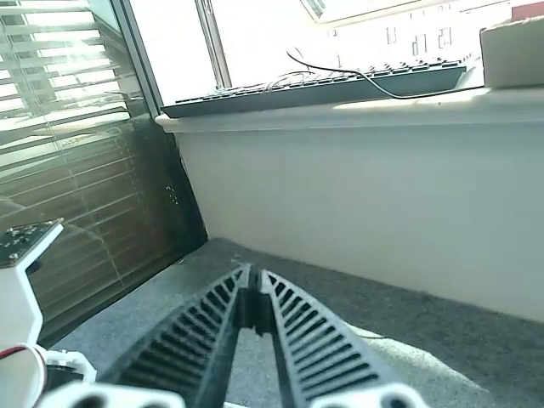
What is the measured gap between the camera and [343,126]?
442 mm

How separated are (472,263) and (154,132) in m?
0.63

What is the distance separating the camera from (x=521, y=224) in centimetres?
39.2

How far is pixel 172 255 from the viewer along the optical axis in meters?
0.84

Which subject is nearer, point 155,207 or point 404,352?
point 404,352

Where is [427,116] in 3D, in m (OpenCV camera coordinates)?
(0.143, -0.085, 0.374)

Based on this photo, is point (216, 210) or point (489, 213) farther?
point (216, 210)

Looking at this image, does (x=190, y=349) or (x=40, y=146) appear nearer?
(x=190, y=349)

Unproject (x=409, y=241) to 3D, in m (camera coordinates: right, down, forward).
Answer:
(0.164, 0.048, 0.492)

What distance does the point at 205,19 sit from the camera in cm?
88.2

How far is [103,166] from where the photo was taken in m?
0.73

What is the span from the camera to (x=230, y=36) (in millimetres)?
916

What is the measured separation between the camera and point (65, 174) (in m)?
0.69

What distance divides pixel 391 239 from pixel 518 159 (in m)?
0.19

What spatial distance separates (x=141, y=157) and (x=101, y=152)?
3.05 inches

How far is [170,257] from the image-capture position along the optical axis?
84.2 cm

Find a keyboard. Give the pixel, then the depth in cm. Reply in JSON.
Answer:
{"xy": [323, 81], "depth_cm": 43.8}

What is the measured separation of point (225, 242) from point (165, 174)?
0.656 ft
